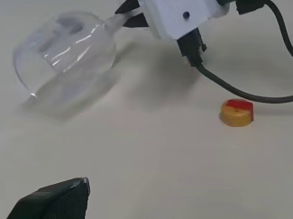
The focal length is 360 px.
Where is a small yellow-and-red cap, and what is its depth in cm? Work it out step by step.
Location: (237, 112)
Edge pixels: (220, 113), (253, 113)
Size in the image = 253 − 220 = 33 px
Real size ≈ 2.9 cm
Depth = focal length × real size ÷ size in the image = 360 × 2.9 ÷ 33 = 31.6 cm
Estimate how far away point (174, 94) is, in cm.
36.2
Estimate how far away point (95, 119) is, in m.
0.335
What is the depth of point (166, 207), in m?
0.251
